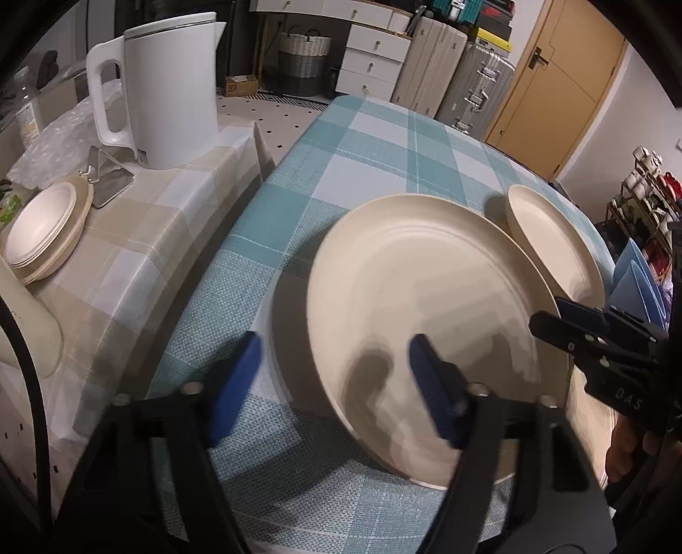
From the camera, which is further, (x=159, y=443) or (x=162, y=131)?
(x=162, y=131)

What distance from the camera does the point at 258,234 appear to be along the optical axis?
0.192 metres

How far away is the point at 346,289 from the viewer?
0.172 meters

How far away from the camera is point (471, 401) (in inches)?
2.61

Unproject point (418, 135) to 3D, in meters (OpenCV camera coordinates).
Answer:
(0.142, -0.219, 0.387)

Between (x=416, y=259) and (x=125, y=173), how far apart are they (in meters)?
0.474

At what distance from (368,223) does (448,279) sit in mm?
82

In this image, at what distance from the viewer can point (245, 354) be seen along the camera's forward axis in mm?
96

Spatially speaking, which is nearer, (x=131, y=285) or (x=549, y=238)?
(x=131, y=285)

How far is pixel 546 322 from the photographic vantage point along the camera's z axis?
157 millimetres

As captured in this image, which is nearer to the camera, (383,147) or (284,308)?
(284,308)

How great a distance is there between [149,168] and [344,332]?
1.438ft

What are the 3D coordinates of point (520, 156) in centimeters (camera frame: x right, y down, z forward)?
(205.3, -120.0, 216.5)

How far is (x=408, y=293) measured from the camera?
0.614 feet

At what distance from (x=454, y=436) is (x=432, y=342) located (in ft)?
0.361

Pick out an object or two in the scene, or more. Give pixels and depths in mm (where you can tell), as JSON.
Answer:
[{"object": "beige table", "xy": [141, 256], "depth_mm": 263}, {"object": "large cream plate", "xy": [426, 307], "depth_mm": 184}, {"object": "teal checked tablecloth", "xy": [362, 162], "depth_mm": 286}, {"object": "metal stand", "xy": [109, 179]}, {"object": "white kettle", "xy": [171, 94], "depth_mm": 274}]

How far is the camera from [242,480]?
9.7cm

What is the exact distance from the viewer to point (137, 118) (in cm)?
28.6
